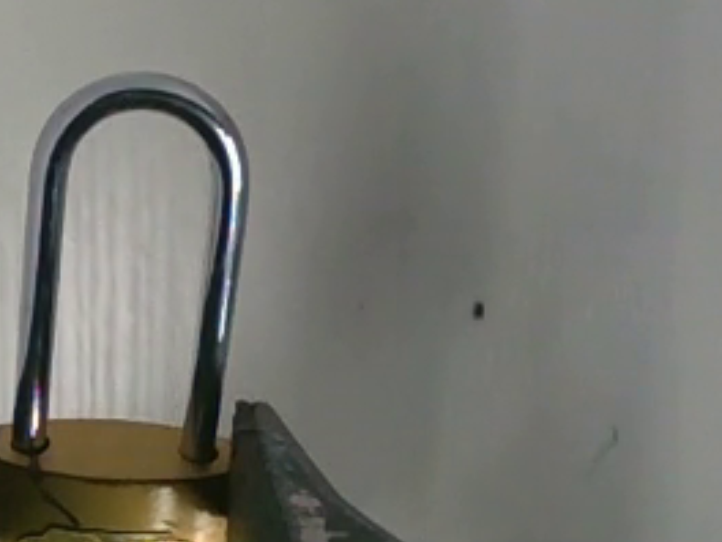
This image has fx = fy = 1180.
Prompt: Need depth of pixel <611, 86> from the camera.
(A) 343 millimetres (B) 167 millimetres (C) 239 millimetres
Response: (A)

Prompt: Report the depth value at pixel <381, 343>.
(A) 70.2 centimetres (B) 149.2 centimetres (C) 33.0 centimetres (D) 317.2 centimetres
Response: (C)

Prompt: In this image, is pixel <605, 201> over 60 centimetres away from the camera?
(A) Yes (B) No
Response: (B)

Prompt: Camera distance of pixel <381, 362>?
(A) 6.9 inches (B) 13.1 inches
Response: (B)

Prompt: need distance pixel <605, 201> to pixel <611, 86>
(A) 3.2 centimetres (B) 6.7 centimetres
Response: (A)

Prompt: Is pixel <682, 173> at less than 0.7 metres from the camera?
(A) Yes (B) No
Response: (A)

